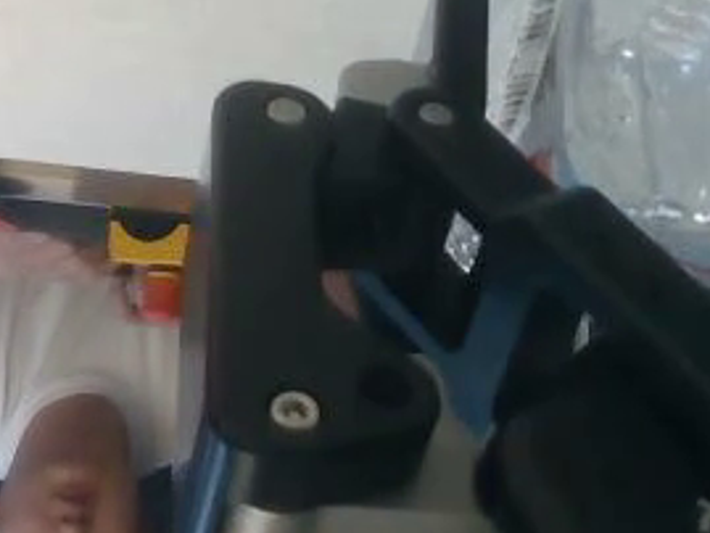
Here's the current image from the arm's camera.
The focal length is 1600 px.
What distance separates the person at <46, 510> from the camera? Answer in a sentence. The depth at the person at <46, 510> is 1.905m.
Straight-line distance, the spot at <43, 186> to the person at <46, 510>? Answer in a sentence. From the spot at <43, 186> to the person at <46, 510> it is 0.636m.
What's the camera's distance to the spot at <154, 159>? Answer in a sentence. Measured from the camera, the spot at <154, 159> is 0.643m away.
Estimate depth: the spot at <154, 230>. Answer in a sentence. Seen from the camera, the spot at <154, 230> lies at a depth of 1.347m.
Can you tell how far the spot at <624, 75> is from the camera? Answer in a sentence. From the lens, the spot at <624, 75> is about 0.203m away.
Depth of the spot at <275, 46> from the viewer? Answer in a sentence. The depth at the spot at <275, 46> is 0.401m.
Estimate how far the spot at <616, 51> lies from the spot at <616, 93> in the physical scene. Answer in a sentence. In the real scene, the spot at <616, 93> and the spot at <616, 51> are separated by 0.006m, point to point.
